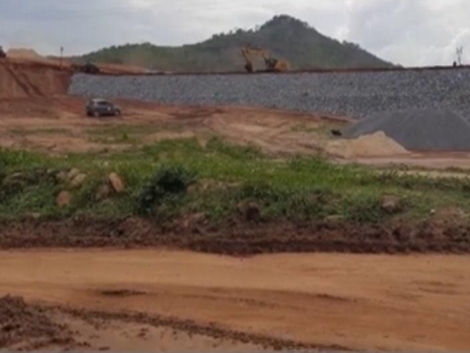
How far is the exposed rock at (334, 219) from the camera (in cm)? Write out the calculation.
Endpoints: (324, 218), (344, 218)
True size: about 33.8 cm
Apparent size = 344 - 324 = 20 px
Focal length: about 960 px
Distance from the camera = focal length * true size / apparent size = 960 * 33.8 / 20 = 1622.4 cm
